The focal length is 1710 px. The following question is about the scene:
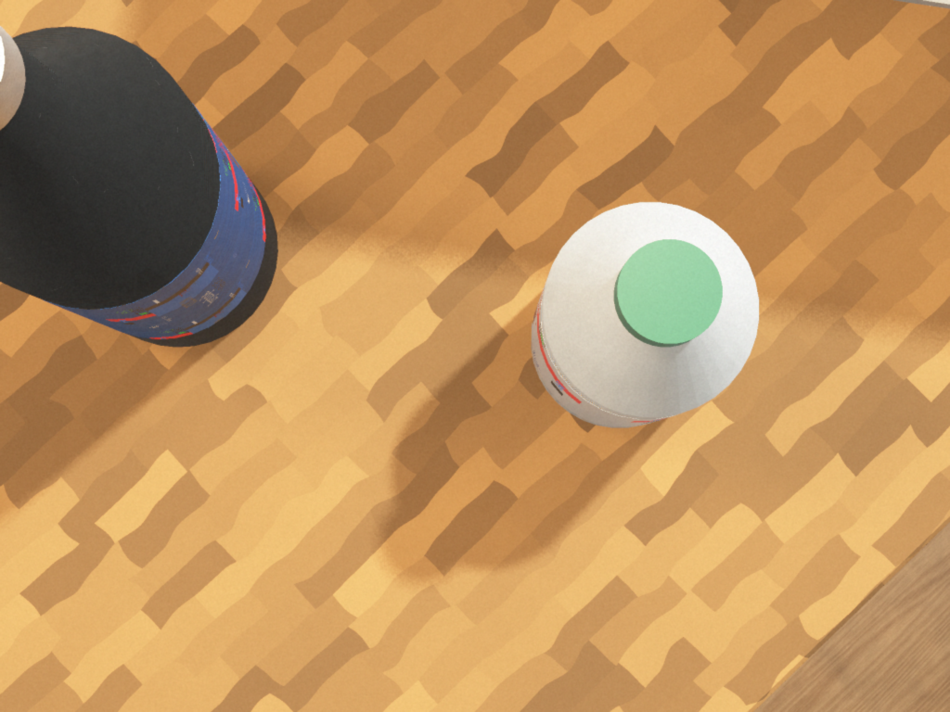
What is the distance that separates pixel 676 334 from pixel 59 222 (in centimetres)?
17.2

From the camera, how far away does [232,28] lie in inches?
26.21

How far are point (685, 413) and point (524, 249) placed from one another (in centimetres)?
8.8

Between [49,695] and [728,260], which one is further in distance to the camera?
[49,695]

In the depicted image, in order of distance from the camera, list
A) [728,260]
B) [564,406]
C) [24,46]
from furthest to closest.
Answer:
[564,406] > [728,260] > [24,46]

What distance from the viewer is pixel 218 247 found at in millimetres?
532

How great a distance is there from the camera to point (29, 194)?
1.396 ft

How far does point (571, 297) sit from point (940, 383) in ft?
0.661

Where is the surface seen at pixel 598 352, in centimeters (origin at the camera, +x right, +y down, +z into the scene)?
(3.8, -0.1, 51.8)

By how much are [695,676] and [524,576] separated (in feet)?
0.246

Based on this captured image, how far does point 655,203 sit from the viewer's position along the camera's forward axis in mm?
538

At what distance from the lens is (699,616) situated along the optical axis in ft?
2.132

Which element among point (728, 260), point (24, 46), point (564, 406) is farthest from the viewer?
point (564, 406)

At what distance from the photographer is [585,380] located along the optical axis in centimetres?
53.0

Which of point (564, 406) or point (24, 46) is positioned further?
point (564, 406)

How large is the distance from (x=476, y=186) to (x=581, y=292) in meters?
0.152

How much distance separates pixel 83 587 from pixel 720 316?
0.281 meters

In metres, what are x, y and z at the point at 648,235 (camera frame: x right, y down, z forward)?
(0.052, -0.037, 0.517)

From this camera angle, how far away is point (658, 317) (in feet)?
1.587

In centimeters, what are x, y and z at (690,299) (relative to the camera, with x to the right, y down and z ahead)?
(6.1, -1.6, 48.4)

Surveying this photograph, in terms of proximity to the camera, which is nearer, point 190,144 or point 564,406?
point 190,144

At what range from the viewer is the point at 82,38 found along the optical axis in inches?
18.20

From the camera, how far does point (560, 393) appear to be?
60.5cm
